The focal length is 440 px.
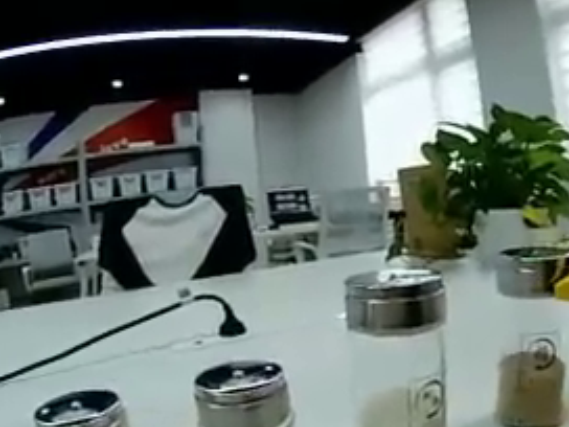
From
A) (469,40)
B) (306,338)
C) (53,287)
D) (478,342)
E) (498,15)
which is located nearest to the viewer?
(478,342)

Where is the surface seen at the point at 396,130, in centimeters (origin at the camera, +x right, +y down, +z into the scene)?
(105.2, -81.1, 407.6)

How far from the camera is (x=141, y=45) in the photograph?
4.58 meters

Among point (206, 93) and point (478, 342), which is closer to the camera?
point (478, 342)

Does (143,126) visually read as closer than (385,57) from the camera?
No

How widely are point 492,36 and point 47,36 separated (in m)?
3.96

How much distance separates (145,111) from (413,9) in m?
3.41

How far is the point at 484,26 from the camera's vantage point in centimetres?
281.1

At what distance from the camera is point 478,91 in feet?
9.90

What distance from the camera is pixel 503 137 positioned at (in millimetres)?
894

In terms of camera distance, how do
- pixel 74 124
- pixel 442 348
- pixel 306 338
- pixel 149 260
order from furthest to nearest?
pixel 74 124 > pixel 149 260 > pixel 306 338 > pixel 442 348

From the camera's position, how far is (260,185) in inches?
219.81

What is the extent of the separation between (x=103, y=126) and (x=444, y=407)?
5.62 meters

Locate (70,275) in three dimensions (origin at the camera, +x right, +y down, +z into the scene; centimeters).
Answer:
(-224.8, 56.9, 417.6)

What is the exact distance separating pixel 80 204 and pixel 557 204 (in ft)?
16.04

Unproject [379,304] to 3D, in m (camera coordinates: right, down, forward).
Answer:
(0.047, 0.044, 0.210)

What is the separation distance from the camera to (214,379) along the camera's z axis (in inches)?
7.54

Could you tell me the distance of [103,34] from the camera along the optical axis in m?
3.41

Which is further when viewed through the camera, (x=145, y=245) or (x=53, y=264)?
(x=53, y=264)

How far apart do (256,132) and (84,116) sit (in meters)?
2.26

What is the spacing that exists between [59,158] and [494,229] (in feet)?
16.68

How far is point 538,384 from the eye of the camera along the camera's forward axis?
0.790 ft

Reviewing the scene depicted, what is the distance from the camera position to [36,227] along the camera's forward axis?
4.67 metres
